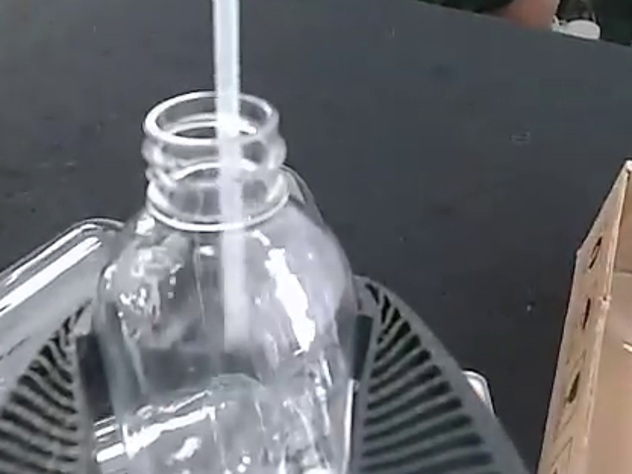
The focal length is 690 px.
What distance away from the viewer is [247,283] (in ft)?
0.368

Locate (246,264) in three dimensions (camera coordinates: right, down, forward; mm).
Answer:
(-11, 4, 111)

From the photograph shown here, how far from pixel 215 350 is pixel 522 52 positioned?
0.358 metres

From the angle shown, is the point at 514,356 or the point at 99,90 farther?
the point at 99,90

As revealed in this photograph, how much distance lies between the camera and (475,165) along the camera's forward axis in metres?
0.354

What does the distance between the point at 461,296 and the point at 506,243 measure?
3.9 cm

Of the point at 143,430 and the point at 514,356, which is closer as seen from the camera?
the point at 143,430

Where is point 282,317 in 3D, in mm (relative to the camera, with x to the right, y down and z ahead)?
(-6, 13, 115)

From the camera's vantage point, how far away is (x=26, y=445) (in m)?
0.094

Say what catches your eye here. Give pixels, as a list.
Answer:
- clear bottle [229,373]
- box wall [584,358]

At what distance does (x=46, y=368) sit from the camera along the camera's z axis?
10.9 centimetres

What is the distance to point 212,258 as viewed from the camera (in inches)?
4.35

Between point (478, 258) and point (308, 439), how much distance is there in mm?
206

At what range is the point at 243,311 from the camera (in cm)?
11.3

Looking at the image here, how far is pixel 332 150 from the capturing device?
0.360m

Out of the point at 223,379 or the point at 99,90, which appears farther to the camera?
the point at 99,90

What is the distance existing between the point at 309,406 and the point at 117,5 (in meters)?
0.403

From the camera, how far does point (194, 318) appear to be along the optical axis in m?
0.113
